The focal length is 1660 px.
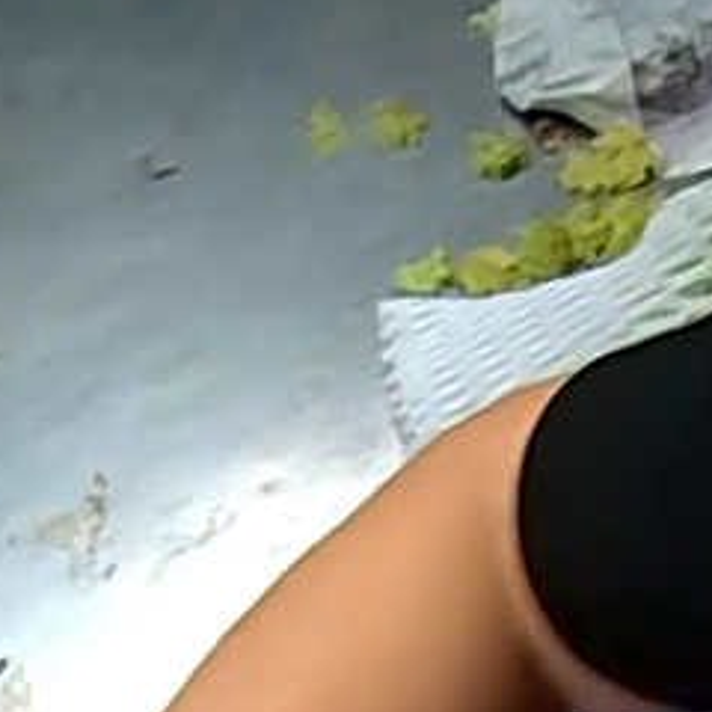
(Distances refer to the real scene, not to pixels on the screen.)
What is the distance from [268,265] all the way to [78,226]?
8.4 cm

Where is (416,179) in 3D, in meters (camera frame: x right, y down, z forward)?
(0.025, -0.074, 0.708)

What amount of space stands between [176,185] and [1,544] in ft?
0.609

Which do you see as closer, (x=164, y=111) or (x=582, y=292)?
(x=582, y=292)

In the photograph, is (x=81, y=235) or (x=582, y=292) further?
(x=81, y=235)

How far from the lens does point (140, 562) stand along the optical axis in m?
0.593

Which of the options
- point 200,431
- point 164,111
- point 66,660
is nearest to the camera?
point 66,660

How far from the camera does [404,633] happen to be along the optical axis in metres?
0.369

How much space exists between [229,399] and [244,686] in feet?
0.934

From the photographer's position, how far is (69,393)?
64.4 centimetres

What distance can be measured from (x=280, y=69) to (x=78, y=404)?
8.37 inches

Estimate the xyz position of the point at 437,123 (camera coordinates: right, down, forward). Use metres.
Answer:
(0.034, -0.100, 0.721)

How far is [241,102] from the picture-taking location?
752mm

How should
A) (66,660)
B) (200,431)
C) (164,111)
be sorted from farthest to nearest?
(164,111) → (200,431) → (66,660)

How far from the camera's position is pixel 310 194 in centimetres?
70.5

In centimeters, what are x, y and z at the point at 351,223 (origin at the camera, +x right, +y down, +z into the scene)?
(-0.2, -5.5, 69.5)

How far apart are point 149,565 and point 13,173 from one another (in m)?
0.206

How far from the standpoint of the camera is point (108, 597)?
1.921 ft

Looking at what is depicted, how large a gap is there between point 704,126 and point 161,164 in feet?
0.743

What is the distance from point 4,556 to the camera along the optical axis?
0.598 metres

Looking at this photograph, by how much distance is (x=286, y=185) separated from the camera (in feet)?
2.327

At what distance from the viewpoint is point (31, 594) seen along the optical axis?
23.14 inches
